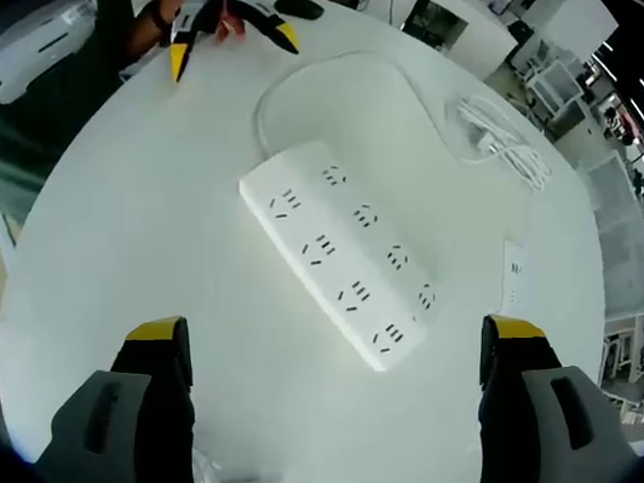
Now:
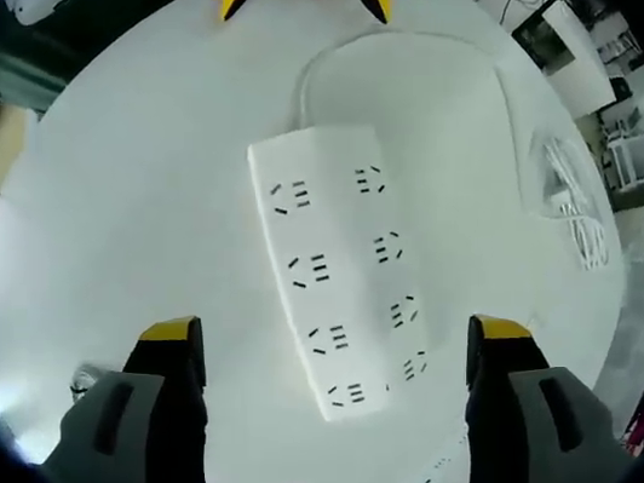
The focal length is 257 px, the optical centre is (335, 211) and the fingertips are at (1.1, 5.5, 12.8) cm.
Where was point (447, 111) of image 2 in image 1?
[370, 111]
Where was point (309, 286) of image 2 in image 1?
[323, 260]
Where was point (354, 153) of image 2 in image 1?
[315, 160]
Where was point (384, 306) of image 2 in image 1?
[382, 257]
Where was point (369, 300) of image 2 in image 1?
[368, 256]
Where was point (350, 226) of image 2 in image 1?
[334, 210]
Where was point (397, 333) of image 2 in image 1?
[400, 274]
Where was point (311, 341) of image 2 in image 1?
[342, 303]
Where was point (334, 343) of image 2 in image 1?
[359, 297]
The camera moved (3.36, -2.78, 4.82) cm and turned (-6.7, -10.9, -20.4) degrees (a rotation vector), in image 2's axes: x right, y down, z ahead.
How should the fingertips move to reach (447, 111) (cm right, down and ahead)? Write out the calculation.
Same point in image 1: (370, 111)
Lens distortion: too large to triangulate
Depth by eye ~ 23.2 cm
Right of the camera ~ 11.5 cm
Down from the camera ~ -10.2 cm
From the fingertips = (right, down, depth) - fingertips = (11.5, -10.2, 23.2) - (1.1, 5.5, 12.8) = (10.4, -15.7, 10.4) cm
Between the fingers? no
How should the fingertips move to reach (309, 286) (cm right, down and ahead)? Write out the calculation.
Same point in image 1: (323, 260)
Lens distortion: small
Without the rotation = (323, 260) rotated by (6.7, 10.9, 20.4) degrees = (360, 232)
Disparity in y = 232 - 286 = -54 px
Pixels from centre = 232 - 211 = 21 px
Depth = (focal length * move down - pixels from centre * move ahead) / disparity = (257 * (-2.78) - 21 * 4.82) / (-54) = (-714.46 - 101.22) / (-54) = -815.68 / (-54) = 15.1 cm
Right of the camera ~ -1.6 cm
Down from the camera ~ 4.6 cm
From the fingertips = (right, down, depth) - fingertips = (-1.6, 4.6, 15.1) - (1.1, 5.5, 12.8) = (-2.7, -0.9, 2.3) cm
Between the fingers? no
